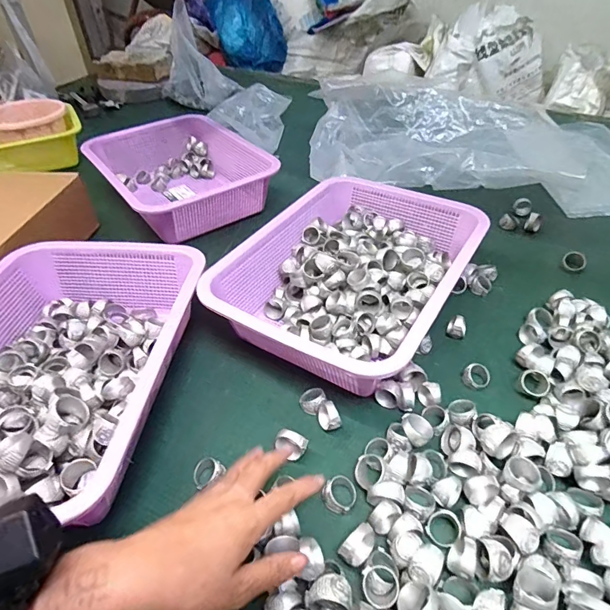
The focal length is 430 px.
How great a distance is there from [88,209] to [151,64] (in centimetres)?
62.2

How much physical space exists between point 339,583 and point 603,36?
6.354 feet

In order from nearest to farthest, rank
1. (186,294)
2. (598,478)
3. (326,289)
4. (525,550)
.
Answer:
(525,550), (598,478), (186,294), (326,289)

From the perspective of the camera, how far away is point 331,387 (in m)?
0.429

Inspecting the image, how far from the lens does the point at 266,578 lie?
26.2 centimetres

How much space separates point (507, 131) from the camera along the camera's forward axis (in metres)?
0.809

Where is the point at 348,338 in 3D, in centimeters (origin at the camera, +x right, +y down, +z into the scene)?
(4.4, 3.4, 43.3)

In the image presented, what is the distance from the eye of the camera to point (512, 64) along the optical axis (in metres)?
1.399

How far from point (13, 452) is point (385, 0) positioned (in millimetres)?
1851

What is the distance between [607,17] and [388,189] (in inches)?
59.82

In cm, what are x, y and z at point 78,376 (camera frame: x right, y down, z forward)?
(-19.7, 6.3, 37.4)

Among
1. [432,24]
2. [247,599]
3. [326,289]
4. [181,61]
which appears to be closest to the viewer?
[247,599]

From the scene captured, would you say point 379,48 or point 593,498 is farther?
point 379,48

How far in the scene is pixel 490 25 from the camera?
4.619 ft

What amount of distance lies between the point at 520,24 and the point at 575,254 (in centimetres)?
128.1

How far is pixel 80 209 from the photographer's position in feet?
2.010

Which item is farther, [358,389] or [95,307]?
[95,307]

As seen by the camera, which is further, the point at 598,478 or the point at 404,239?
the point at 404,239

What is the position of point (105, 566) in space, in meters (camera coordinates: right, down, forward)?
(-0.103, 0.135, 0.223)

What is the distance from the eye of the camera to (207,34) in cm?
172.7

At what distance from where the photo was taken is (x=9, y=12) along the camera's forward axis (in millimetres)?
935

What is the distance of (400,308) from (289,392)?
152 millimetres

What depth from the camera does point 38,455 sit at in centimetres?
32.3
